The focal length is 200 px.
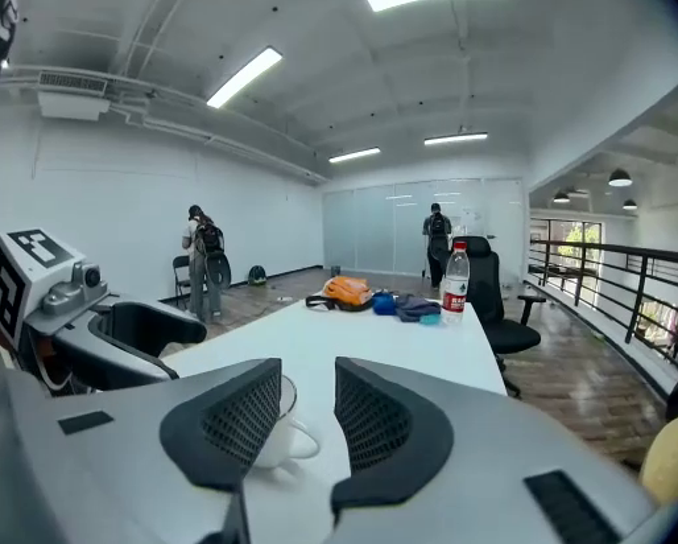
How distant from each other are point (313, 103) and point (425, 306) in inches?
182.11

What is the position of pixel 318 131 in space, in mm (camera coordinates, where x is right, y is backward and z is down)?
(-429, -4528, -3687)

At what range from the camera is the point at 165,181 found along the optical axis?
7.786 feet

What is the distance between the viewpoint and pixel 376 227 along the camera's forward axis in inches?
220.35

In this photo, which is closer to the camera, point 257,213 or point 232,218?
point 232,218

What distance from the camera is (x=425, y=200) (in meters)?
4.902

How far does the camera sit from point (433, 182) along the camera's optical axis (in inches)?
186.52

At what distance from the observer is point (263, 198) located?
4.294 meters

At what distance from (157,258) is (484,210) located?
6.838m

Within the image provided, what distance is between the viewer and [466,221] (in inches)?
177.79

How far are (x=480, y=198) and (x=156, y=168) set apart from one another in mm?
6745

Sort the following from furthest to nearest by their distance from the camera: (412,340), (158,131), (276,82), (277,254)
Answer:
1. (277,254)
2. (276,82)
3. (158,131)
4. (412,340)

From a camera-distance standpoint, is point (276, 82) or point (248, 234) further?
point (248, 234)

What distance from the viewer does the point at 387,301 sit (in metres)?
0.659

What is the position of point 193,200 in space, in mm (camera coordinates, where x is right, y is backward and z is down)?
(-2596, -2866, -1297)

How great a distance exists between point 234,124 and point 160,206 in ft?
7.010

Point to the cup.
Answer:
[285, 428]

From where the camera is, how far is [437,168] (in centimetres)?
463.2
